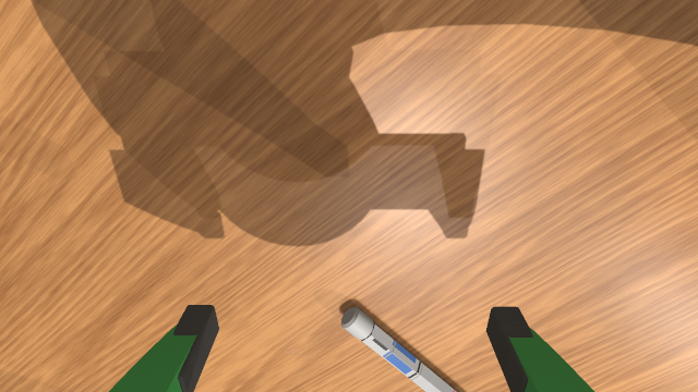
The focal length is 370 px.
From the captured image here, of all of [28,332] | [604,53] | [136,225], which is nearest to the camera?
[604,53]

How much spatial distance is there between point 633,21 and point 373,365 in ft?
0.488

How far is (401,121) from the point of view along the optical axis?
11.4 cm

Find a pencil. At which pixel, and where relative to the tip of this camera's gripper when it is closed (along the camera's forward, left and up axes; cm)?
(392, 351), offset (3.9, -1.6, -2.5)

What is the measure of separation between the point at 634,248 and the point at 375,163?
0.099 m

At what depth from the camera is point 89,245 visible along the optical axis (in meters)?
0.134

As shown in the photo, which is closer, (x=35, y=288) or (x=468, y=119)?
(x=468, y=119)

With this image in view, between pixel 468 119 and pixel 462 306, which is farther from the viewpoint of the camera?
pixel 462 306

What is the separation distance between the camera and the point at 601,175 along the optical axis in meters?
0.122

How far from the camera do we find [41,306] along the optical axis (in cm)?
14.6

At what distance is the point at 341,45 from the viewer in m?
0.105

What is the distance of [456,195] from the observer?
0.125 metres

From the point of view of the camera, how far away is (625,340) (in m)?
0.153

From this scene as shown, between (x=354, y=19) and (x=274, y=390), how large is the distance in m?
0.153

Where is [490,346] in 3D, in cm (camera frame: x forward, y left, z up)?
(15.5, -5.8, -6.2)

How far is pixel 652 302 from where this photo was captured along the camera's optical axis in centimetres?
14.4

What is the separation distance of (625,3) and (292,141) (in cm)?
9.9

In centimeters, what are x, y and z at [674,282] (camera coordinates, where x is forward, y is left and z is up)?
(14.0, -12.2, -3.2)
